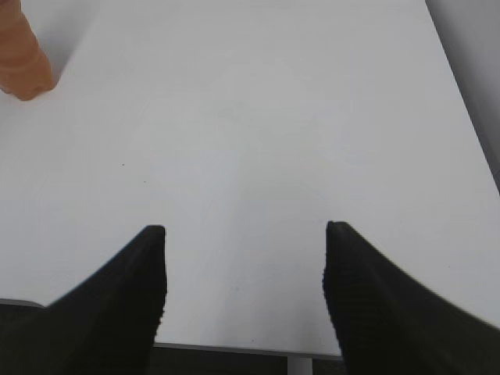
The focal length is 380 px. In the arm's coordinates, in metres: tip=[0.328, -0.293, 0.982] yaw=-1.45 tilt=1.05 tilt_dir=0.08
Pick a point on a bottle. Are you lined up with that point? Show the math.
Bottle: at (25, 66)
Spot straight below the gripper: (224, 368)
Error right in the picture ≈ -0.222 m
Error up in the picture ≈ 0.294 m
Picture right, in the arm's axes = (cos(yaw), sin(yaw)) = (cos(-1.45), sin(-1.45)) = (0.121, -0.993)
Picture up, in the arm's axes = (-sin(yaw), cos(yaw)) = (0.993, 0.121)
Move = error right * picture right + error up * picture up = -0.222 * (0.121, -0.993) + 0.294 * (0.993, 0.121) = (0.265, 0.256) m
Goal = tip + move = (0.328, -0.293) + (0.265, 0.256) = (0.593, -0.037) m
Length of the move = sqrt(0.265^2 + 0.256^2) = 0.368 m
Lined up (within 0.02 m)? 0.368 >= 0.02, so no
